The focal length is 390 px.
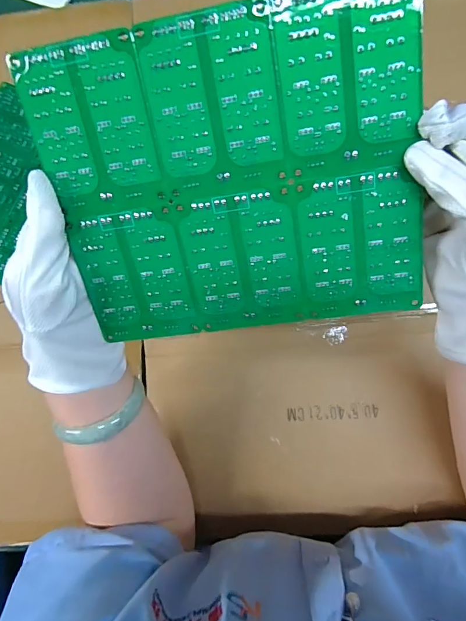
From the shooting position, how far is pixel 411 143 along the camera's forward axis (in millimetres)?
197

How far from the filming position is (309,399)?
401mm

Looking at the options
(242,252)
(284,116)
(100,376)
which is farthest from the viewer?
(100,376)

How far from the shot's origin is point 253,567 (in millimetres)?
290

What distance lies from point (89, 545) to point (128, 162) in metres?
0.270

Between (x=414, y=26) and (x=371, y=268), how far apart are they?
123mm

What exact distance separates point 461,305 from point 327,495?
248 millimetres

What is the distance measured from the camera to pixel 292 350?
0.402m

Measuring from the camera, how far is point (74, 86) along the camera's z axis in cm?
20.7

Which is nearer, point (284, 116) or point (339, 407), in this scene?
point (284, 116)

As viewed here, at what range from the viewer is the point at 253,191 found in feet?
0.719

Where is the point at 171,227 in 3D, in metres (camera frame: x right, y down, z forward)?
(-0.037, -0.050, 0.235)

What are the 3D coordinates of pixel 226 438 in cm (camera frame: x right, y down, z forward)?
(-0.6, 12.6, 40.1)

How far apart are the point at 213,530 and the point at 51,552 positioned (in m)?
0.156

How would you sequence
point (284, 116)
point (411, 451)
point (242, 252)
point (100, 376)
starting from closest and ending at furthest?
point (284, 116), point (242, 252), point (100, 376), point (411, 451)

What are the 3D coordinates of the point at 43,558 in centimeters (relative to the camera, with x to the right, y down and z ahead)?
(-13.4, 17.5, 29.7)

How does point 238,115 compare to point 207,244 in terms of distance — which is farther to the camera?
point 207,244

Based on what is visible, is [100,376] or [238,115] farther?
[100,376]

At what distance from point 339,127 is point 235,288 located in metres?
0.109

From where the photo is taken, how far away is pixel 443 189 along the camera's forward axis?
18.8cm

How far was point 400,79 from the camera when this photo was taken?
187 mm

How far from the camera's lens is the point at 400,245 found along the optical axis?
22.4 centimetres

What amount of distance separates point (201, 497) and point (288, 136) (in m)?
0.344
